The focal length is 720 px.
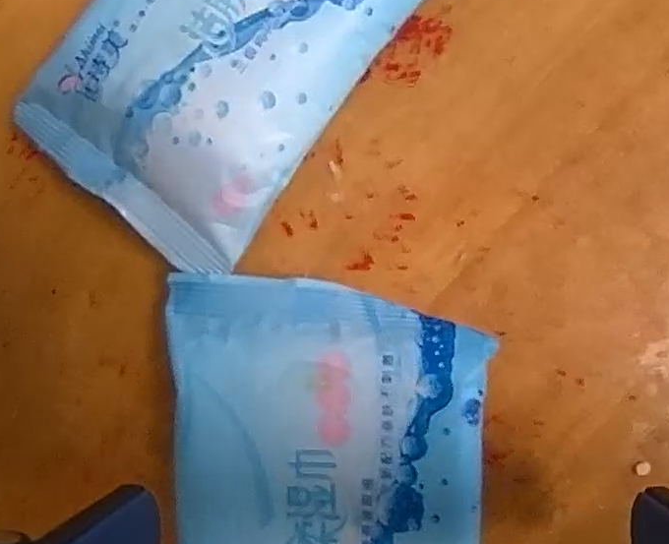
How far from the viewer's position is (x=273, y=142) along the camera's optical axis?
0.165 meters

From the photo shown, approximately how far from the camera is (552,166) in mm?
173

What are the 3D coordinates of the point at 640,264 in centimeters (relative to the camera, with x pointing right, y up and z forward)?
(7.5, 0.3, 16.9)

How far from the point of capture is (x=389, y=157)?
17.8 centimetres

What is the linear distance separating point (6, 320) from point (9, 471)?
43 millimetres

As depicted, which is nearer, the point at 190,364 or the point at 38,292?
the point at 190,364

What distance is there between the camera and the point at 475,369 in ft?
0.520

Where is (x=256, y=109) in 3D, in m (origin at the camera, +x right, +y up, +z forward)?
(-0.018, 0.037, 0.162)

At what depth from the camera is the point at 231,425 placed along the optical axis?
163 mm

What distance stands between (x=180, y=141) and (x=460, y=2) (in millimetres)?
79

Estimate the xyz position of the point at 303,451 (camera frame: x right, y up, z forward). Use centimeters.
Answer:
(-0.7, -4.0, 16.1)

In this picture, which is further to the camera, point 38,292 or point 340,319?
point 38,292

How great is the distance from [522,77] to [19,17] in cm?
14.5

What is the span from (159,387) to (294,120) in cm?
7.5

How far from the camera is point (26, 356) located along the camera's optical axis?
7.41 inches

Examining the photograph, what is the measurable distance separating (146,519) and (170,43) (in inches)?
4.16

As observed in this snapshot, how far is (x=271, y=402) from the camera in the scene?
0.163 metres

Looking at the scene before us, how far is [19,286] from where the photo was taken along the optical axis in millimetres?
189

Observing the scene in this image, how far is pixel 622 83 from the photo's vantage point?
0.172m

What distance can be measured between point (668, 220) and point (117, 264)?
141 millimetres
